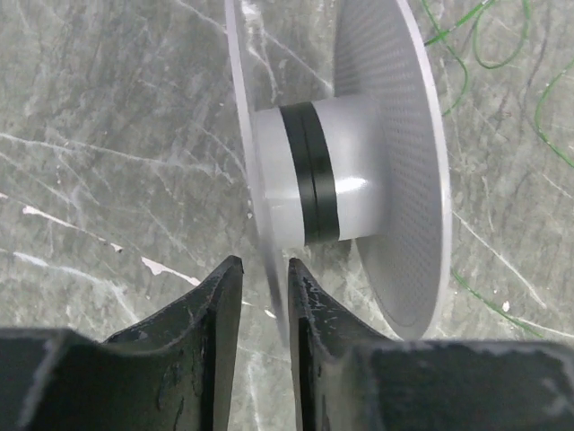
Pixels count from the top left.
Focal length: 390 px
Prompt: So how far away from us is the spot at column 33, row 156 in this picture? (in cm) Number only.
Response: 33.1

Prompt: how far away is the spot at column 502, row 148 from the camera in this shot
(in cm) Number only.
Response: 32.7

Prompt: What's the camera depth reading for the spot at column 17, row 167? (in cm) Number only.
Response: 33.0

